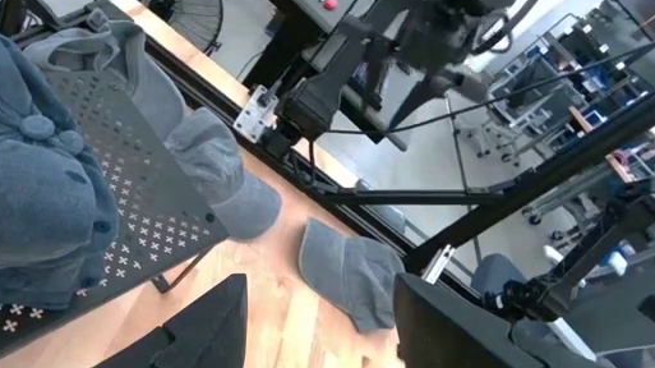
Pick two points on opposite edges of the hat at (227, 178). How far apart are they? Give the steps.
Actual size: about 20.3 cm
Opposite edges: (183, 121), (266, 230)
Size in pixels = sqrt((266 - 183)^2 + (230 - 121)^2) = 137 px
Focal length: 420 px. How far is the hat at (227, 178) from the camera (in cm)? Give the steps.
Distance = focal length * actual size / size in pixels = 420 * 20.3 / 137 = 62.2 cm
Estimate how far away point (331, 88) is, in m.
0.675
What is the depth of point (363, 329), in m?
0.648
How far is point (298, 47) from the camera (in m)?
1.018
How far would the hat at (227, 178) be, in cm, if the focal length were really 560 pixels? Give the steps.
Distance = focal length * actual size / size in pixels = 560 * 20.3 / 137 = 83.0 cm
